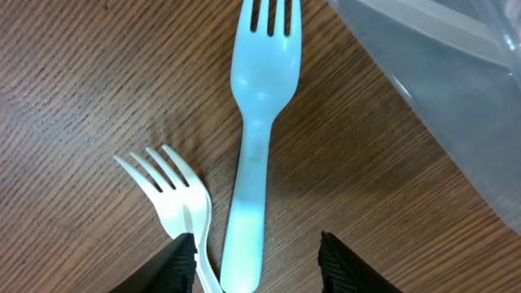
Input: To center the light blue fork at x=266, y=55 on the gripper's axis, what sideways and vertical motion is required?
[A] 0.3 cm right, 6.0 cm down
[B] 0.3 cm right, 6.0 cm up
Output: B
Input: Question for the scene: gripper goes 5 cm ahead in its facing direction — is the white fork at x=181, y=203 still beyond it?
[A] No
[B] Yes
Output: A
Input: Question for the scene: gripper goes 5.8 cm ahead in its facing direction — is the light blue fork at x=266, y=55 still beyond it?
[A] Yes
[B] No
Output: B
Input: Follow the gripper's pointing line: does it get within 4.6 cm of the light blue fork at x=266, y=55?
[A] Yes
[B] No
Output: B
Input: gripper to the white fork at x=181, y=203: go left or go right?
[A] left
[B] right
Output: A
